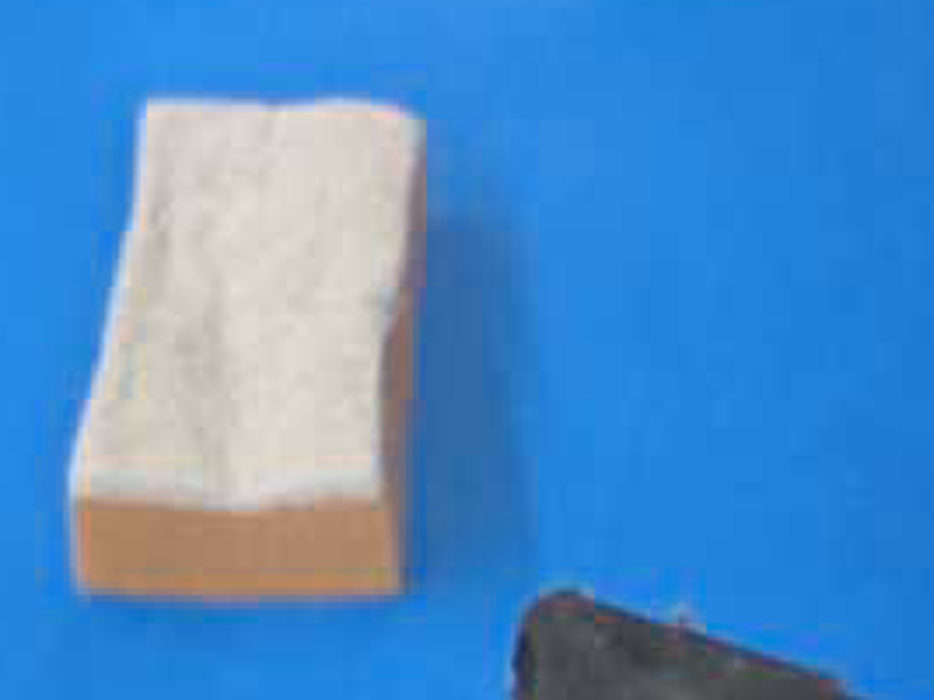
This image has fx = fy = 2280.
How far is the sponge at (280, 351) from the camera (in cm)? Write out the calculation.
Real size ≈ 5.8 cm
Edge pixels: (104, 341), (414, 360)
Apparent size = √((414 - 104)² + (360 - 341)²) = 311 px
Depth = focal length · real size / apparent size = 2280 · 5.8 / 311 = 42.5 cm
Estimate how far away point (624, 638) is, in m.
0.137
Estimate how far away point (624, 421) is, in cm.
42.3
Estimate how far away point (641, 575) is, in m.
0.400
